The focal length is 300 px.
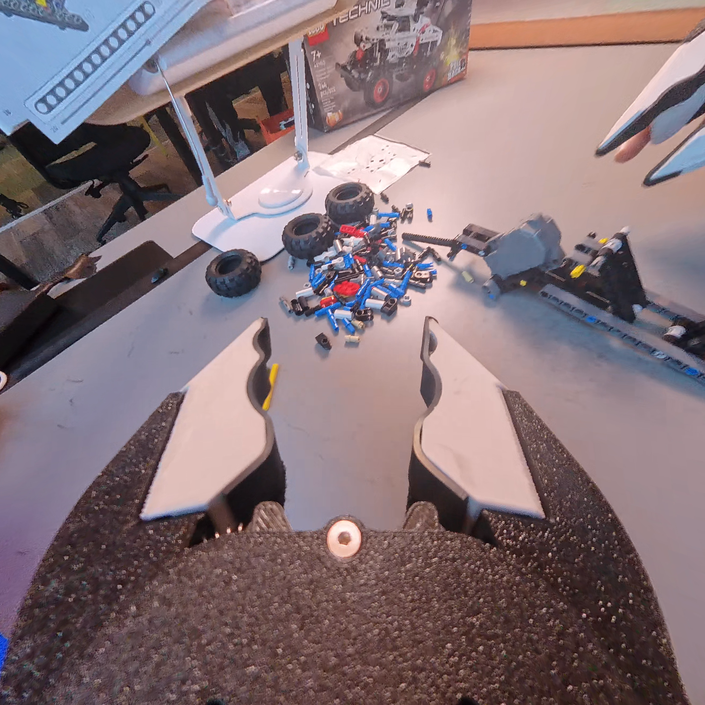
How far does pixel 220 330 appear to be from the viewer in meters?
0.284

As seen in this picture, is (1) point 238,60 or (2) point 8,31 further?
(1) point 238,60

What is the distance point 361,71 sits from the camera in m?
0.456

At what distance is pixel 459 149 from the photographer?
1.255 feet

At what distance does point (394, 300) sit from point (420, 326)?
0.033 m

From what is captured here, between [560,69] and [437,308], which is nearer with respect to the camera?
[437,308]

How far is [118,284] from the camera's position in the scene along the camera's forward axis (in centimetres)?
36.8

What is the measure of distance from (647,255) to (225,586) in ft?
1.090

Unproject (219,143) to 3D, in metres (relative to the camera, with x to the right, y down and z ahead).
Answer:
(-0.747, -1.170, 1.656)

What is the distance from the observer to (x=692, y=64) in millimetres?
171

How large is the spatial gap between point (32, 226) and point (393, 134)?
345.0cm

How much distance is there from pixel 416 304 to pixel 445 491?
20.3 centimetres

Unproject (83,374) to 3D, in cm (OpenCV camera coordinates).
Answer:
(-26.2, 2.1, 28.7)

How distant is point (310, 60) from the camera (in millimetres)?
428

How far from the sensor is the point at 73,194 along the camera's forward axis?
2.680 meters

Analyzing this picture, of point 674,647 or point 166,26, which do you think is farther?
point 166,26

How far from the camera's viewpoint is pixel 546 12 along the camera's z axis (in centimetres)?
50.5
